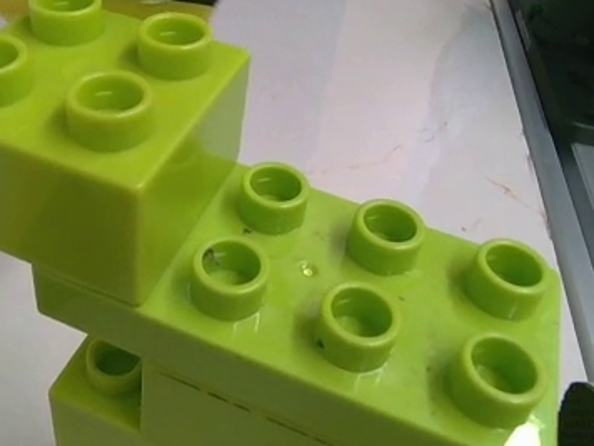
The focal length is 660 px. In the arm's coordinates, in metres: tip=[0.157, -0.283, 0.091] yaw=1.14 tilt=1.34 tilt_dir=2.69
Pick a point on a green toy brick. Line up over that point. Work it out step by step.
Green toy brick: pixel (244, 293)
Spot straight below the gripper: (238, 417)
Offset right in the image ≈ -0.002 m
Offset up in the image ≈ -0.001 m
Image right, in the arm's axes = (cos(yaw), sin(yaw)) = (cos(1.14), sin(1.14)) = (0.418, 0.909)
Image up, in the arm's axes = (-sin(yaw), cos(yaw)) = (-0.909, 0.418)
Move = offset right × image right + offset up × image up = -0.002 × (0.418, 0.909) + (-0.001) × (-0.909, 0.418) = (0.000, -0.002) m
New position = tip + move = (0.157, -0.283) + (0.000, -0.002) = (0.157, -0.285) m
Distance to move = √(0.000² + (-0.002)²) = 0.002 m
Lined up to begin with (within 0.02 m)? 0.002 < 0.02, so yes
